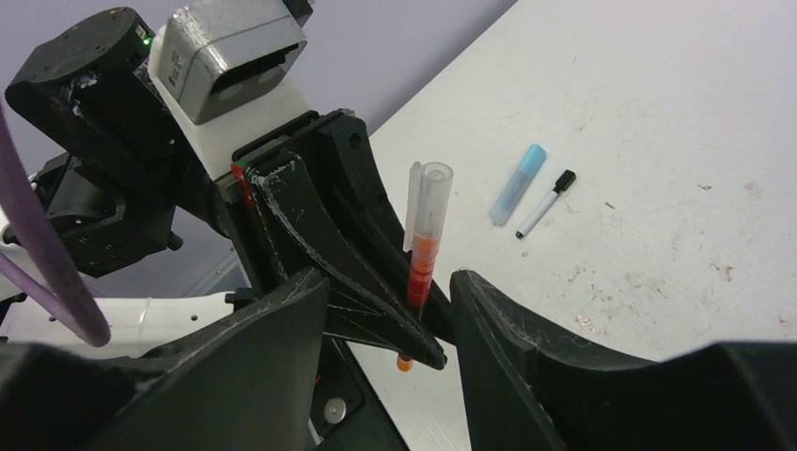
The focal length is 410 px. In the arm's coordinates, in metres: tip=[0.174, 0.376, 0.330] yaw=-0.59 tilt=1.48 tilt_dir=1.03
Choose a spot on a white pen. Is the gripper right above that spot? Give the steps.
White pen: at (566, 180)
Going straight down, the gripper lands at: (544, 412)
Gap right in the picture ≈ 0.078 m
Gap up in the picture ≈ 0.251 m
Picture right, in the arm's axes = (cos(yaw), sin(yaw)) = (cos(-0.59), sin(-0.59)) = (0.831, -0.556)
Picture up, in the arm's axes = (-sin(yaw), cos(yaw)) = (0.556, 0.831)
Move = gap right * picture right + gap up * picture up = 0.078 * (0.831, -0.556) + 0.251 * (0.556, 0.831) = (0.204, 0.165) m
Goal = tip + move = (0.174, 0.376) + (0.204, 0.165) = (0.378, 0.541) m
Length of the move = sqrt(0.204^2 + 0.165^2) = 0.262 m
Lined up (within 0.02 m)? 0.262 >= 0.02, so no
